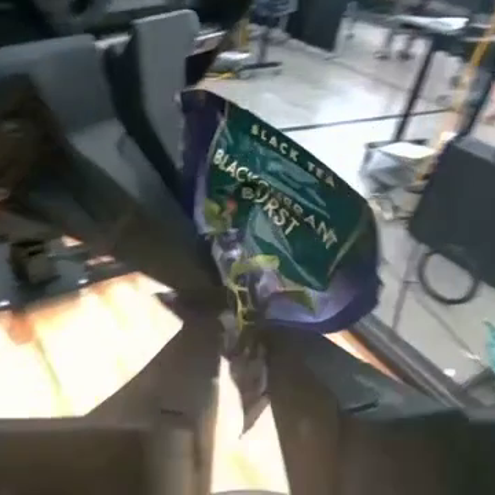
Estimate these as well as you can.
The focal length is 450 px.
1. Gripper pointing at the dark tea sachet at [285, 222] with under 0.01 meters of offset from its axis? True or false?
False
